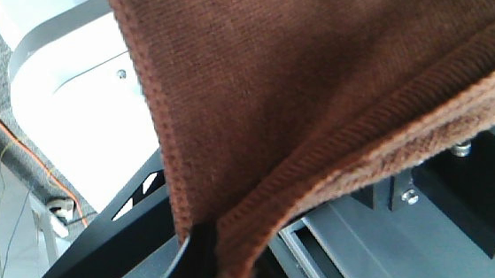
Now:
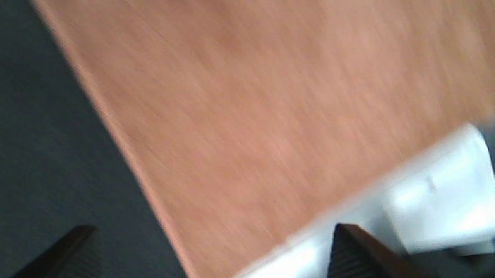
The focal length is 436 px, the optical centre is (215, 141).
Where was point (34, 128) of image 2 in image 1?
out of view
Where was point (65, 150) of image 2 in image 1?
out of view
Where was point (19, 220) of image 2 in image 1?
out of view
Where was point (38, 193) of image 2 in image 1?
out of view
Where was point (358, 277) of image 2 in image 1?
on the gripper
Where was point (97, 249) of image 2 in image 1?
on the gripper
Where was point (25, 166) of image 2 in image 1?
out of view
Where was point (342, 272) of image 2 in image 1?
on the gripper
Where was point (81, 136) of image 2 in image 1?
out of view
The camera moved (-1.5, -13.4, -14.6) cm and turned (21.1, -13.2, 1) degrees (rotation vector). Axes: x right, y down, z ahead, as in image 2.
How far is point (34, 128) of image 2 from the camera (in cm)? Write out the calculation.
Match in image 1: out of view, so can't triangulate
Depth ~ 21.5 cm
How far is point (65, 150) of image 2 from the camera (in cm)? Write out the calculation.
Match in image 1: out of view, so can't triangulate
Depth ~ 22.1 cm
